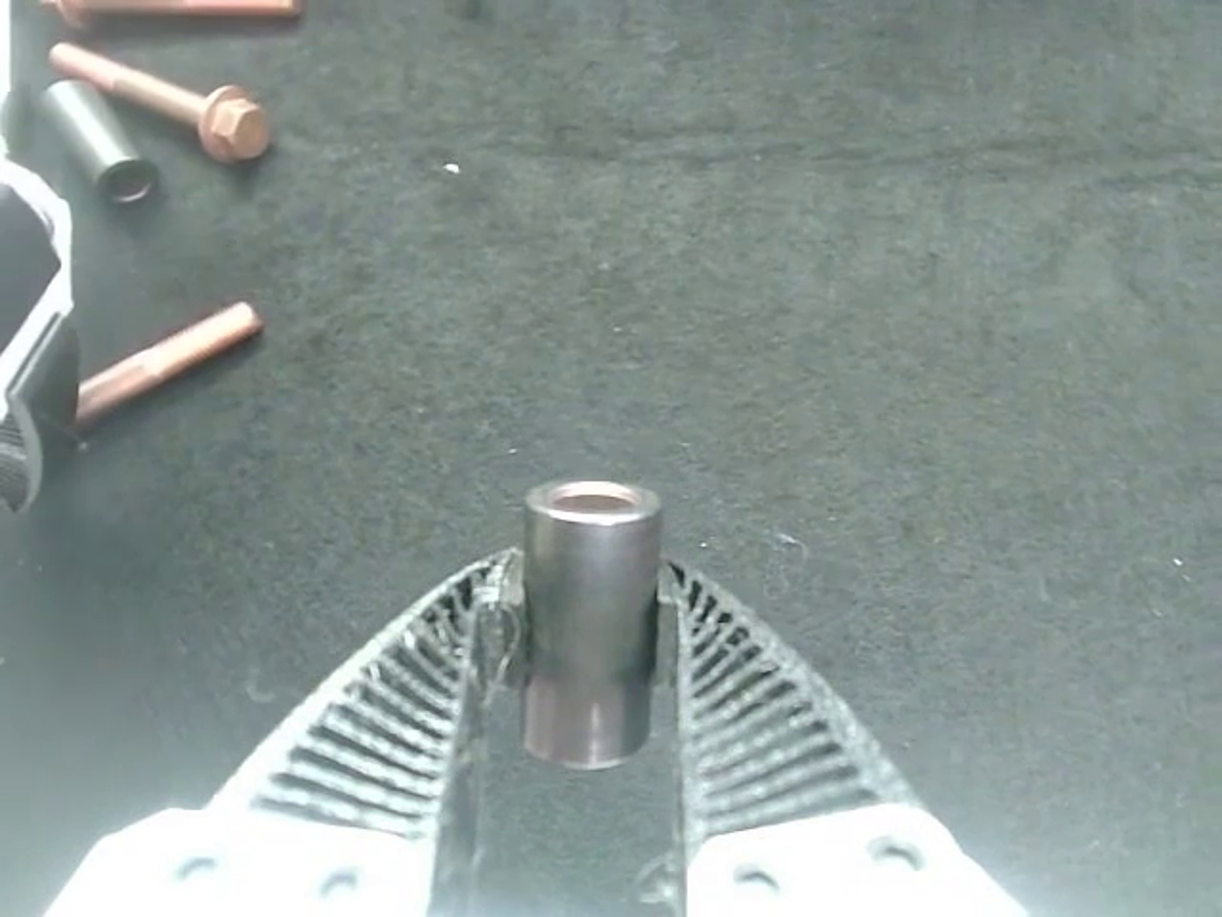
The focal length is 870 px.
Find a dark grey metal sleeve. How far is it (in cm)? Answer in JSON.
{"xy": [590, 650], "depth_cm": 11.5}
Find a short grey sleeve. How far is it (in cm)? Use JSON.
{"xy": [98, 138], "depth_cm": 26.3}
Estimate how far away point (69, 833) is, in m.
0.227
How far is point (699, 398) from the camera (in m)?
0.232
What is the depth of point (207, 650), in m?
0.233
